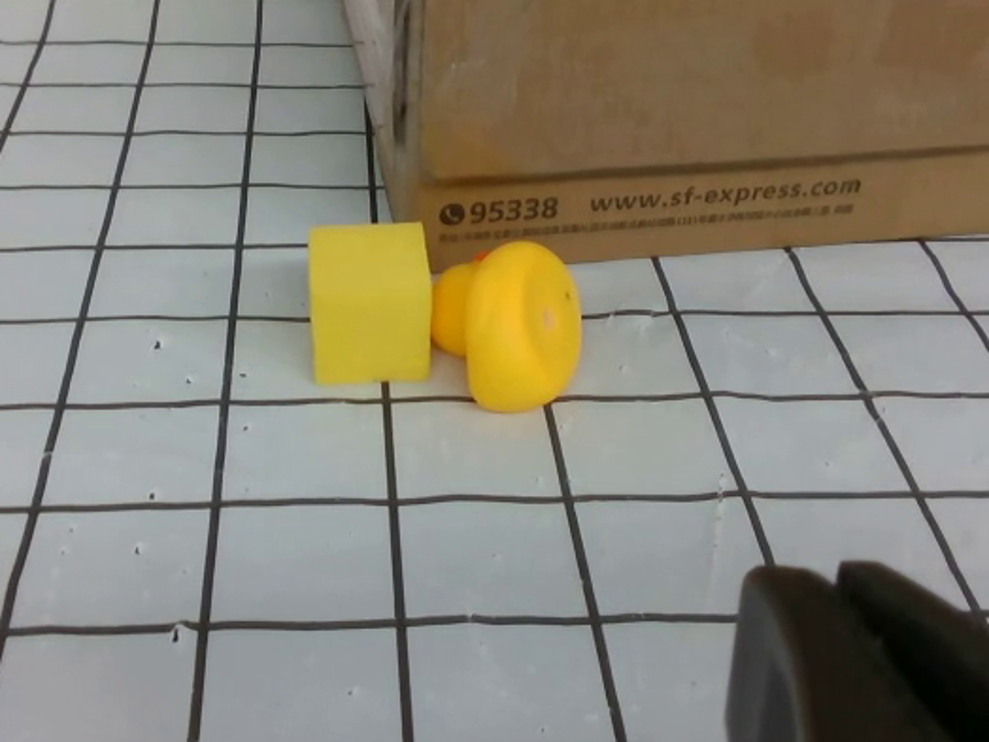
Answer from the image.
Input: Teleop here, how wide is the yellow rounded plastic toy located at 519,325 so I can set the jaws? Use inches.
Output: Approximately 1.7 in.
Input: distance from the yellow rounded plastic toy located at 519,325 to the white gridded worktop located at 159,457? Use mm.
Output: Approximately 108 mm.
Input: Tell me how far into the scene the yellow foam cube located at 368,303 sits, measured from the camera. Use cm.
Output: Approximately 32.8 cm.
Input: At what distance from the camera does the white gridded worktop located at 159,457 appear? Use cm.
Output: Approximately 32.2 cm.
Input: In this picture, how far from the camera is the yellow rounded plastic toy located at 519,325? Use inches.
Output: Approximately 12.6 in.
